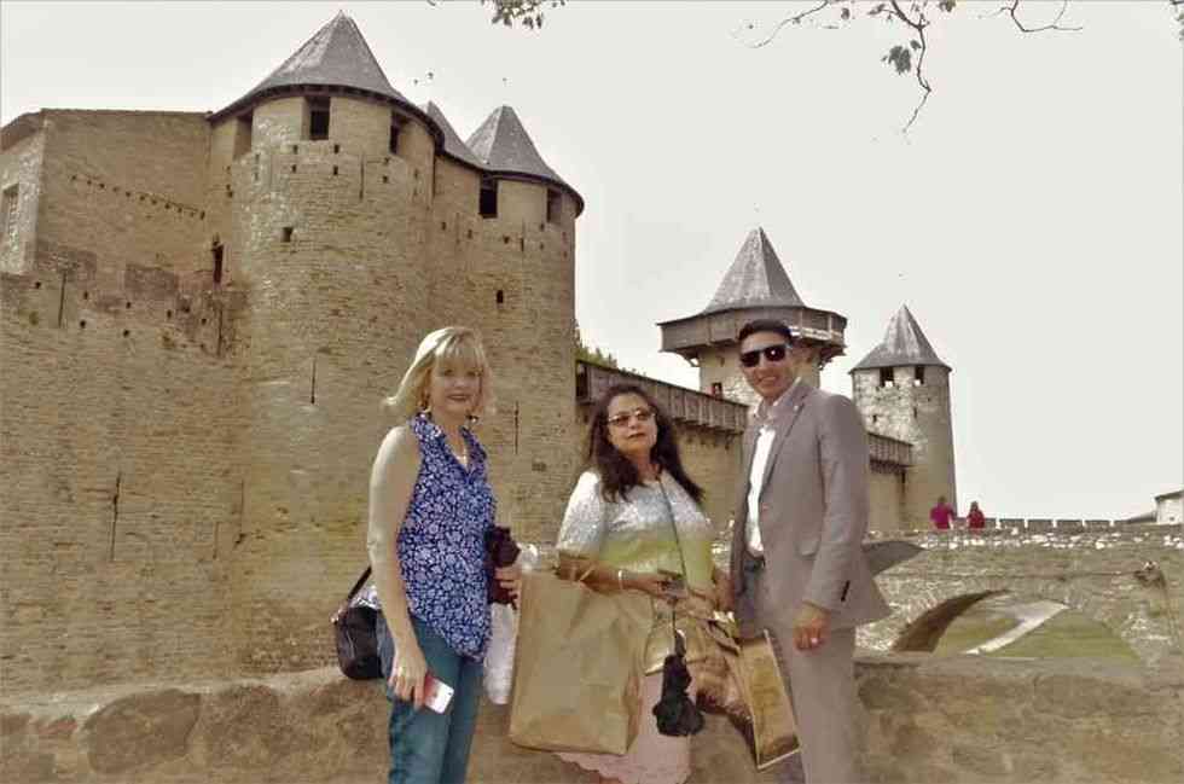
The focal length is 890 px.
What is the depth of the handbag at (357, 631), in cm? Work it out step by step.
Endpoints: (367, 566), (373, 680)
Physical span ~ 29.7 cm
Span in the image = sqrt((373 - 367)**2 + (680 - 566)**2) = 114 px
Distance = focal length * physical span / span in the image = 890 * 29.7 / 114 = 231.9 cm
